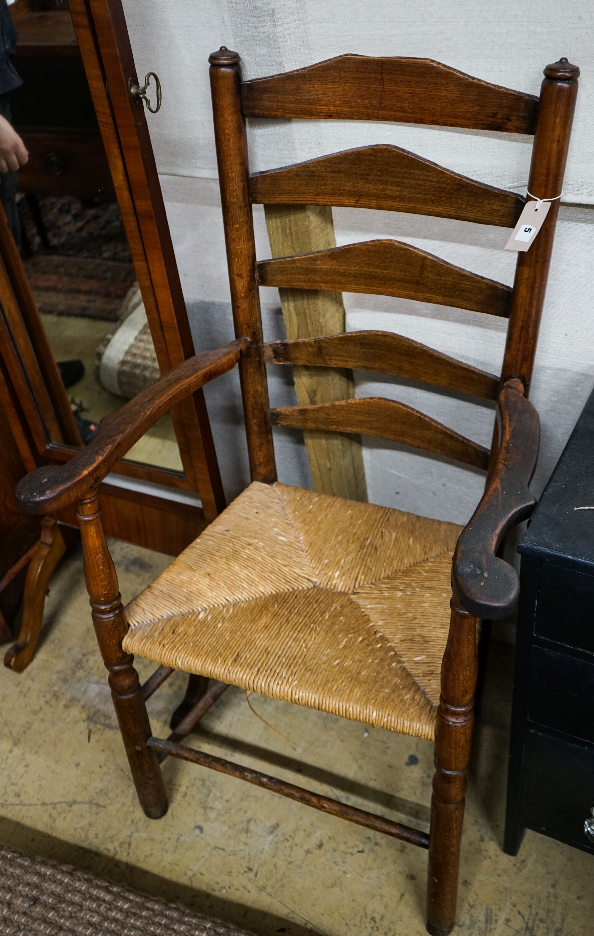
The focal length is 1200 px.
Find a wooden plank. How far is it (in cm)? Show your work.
Location: (307, 323)
Edges: (295, 208), (346, 497)
Apparent size = √((346 - 295)² + (497 - 208)²) = 293 px
Actual size ≈ 48.5 cm
Depth = focal length · actual size / apparent size = 1200 · 48.5 / 293 = 198.6 cm
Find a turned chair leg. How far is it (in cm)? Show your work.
Location: (119, 660)
Edges: (82, 500), (155, 817)
Apparent size = √((155 - 82)² + (817 - 500)²) = 325 px
Actual size ≈ 48.6 cm
Depth = focal length · actual size / apparent size = 1200 · 48.6 / 325 = 179.4 cm
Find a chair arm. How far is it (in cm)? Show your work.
Location: (499, 513)
Edges: (476, 616), (521, 384)
Apparent size = √((521 - 476)² + (616 - 384)²) = 236 px
Actual size ≈ 29.4 cm
Depth = focal length · actual size / apparent size = 1200 · 29.4 / 236 = 149.5 cm
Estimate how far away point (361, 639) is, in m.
1.725
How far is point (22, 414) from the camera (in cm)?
224.8
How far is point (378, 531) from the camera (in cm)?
190.4
